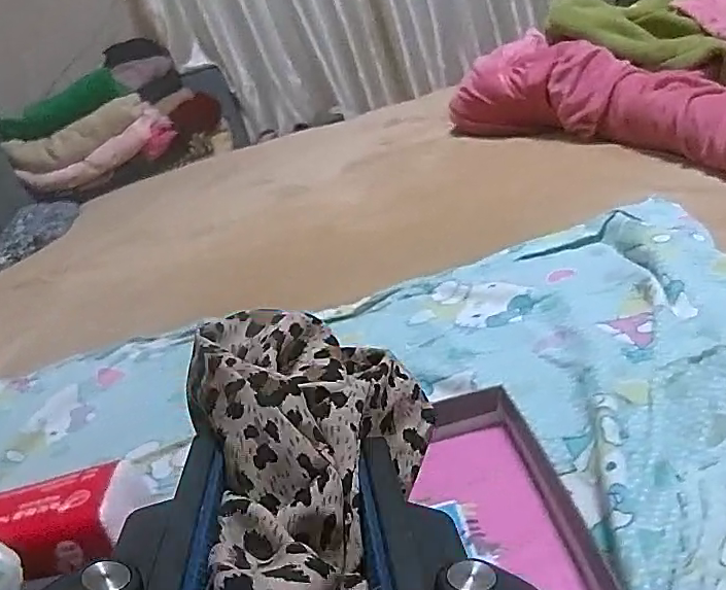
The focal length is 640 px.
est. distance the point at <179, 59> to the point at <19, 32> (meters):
0.82
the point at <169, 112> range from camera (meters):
2.23
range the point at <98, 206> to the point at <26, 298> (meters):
0.70
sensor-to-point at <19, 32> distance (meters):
2.52
